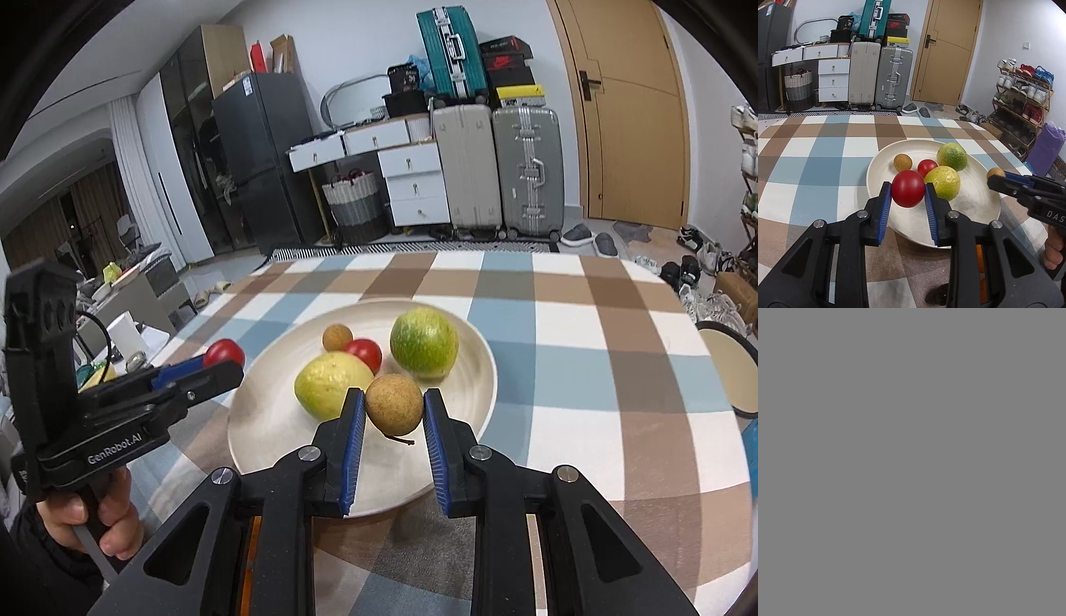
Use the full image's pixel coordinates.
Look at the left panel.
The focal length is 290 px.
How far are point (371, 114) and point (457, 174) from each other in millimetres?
835

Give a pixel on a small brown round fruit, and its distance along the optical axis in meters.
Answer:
(395, 404), 0.114 meters

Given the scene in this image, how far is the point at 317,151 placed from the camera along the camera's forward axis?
159.6 centimetres

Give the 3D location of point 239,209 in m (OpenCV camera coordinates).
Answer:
(-1.380, -1.057, 2.203)

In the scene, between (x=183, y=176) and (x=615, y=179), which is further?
(x=183, y=176)

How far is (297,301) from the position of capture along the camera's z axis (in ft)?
1.28

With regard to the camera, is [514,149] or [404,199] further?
[404,199]

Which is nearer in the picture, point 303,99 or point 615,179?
point 615,179

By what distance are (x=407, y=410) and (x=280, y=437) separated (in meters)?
0.14

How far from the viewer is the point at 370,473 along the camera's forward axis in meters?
0.17

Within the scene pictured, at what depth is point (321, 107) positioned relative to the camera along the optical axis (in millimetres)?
1706

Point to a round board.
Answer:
(728, 370)

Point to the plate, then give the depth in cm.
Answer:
(280,427), 21.3 cm

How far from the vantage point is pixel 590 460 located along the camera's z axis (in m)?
0.14

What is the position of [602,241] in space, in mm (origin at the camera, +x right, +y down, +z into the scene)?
(1095, -450, 1180)

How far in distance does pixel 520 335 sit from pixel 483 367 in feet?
0.23

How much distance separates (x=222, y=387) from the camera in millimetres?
155

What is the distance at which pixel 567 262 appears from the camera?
12.66 inches

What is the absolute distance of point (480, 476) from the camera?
71 mm

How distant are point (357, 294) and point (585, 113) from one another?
2.01 metres
